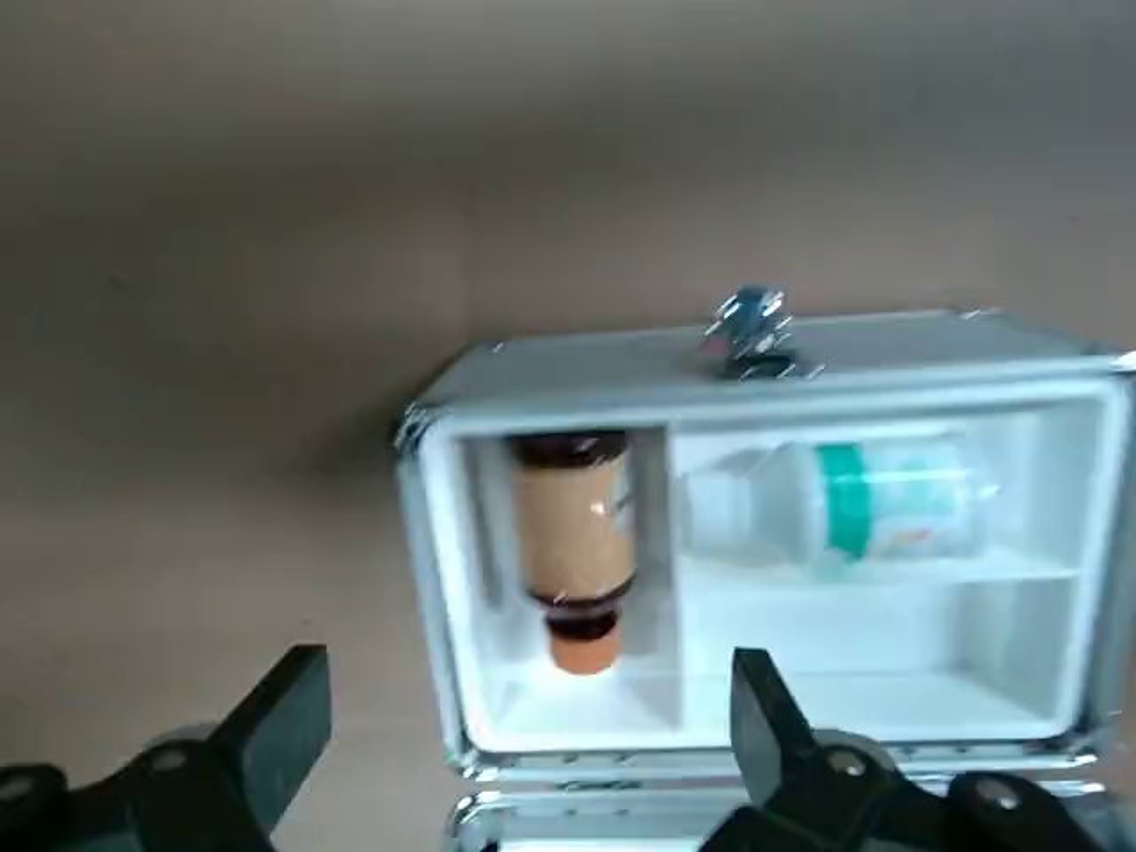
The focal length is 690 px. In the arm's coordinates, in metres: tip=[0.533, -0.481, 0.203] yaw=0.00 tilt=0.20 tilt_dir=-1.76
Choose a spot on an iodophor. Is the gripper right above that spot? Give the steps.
Iodophor: at (579, 522)
Where the gripper would land: (559, 506)
Offset right in the picture ~ 0.007 m
Offset up in the picture ~ -0.006 m
Picture right, in the arm's axes = (cos(yaw), sin(yaw)) = (cos(0.00), sin(0.00)) = (1.000, 0.000)
Picture up, in the arm's axes = (-sin(yaw), cos(yaw)) = (0.000, 1.000)
Move = offset right * picture right + offset up * picture up = 0.007 * (1.000, 0.000) + (-0.006) * (0.000, 1.000) = (0.007, -0.006) m
Target = tip + move = (0.533, -0.481) + (0.007, -0.006) = (0.540, -0.487) m
Distance to move = sqrt(0.007**2 + (-0.006)**2) = 0.009 m
Lined up (within 0.02 m)? 0.009 < 0.02, so yes
